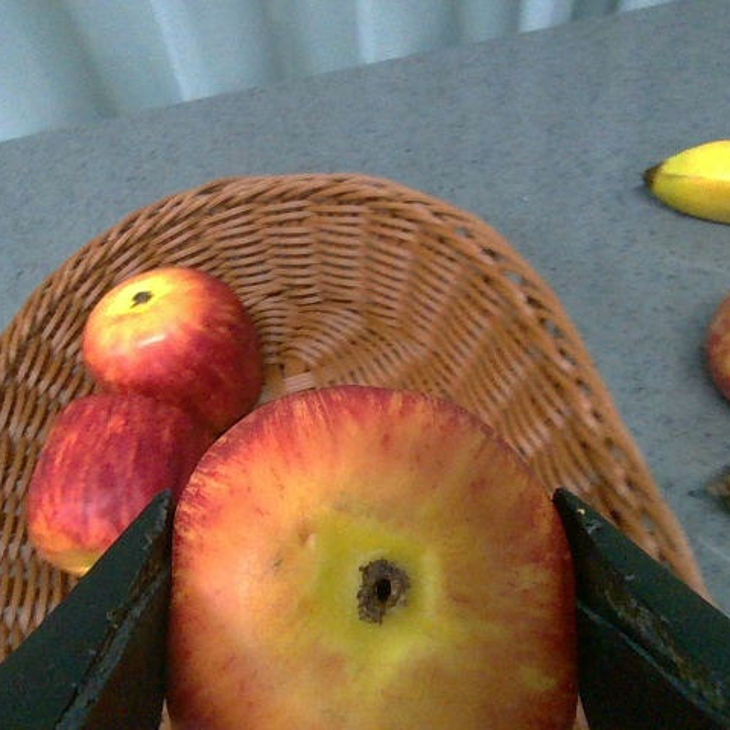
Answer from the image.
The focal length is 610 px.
- Could you work out how the apple located at x=374, y=577 must move to reach the banana located at x=726, y=181, in terms of the camera's left/right, up/down and forward/back? [centimeters] Use signs: + is right and down and forward. Return JSON.
- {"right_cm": 20.0, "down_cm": -12.1, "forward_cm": 21.7}
- Does a 13 cm forward stroke of the gripper carry the fingertips past the brown woven wicker basket located at x=370, y=282? Return JSON.
- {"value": false}
- I need the image direction: is the apple up or down from the brown woven wicker basket located at x=370, y=282 in this shot? Return JSON.
- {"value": "down"}
- Quick check: is the hand left or right of the brown woven wicker basket located at x=370, y=282 in the frame? Return JSON.
- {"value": "left"}
